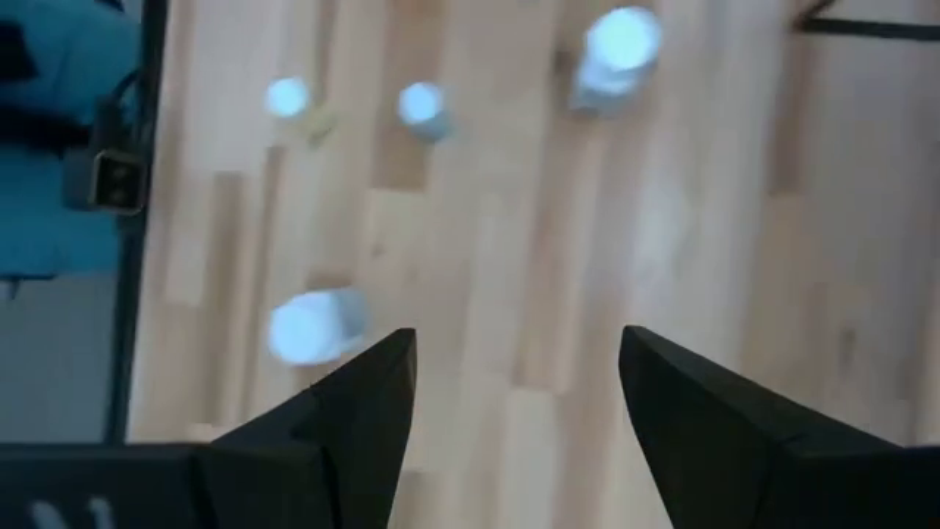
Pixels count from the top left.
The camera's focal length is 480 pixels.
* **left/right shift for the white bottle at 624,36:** 8.2 cm right
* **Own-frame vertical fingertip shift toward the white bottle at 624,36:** Up
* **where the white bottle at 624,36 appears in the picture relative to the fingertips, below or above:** Above
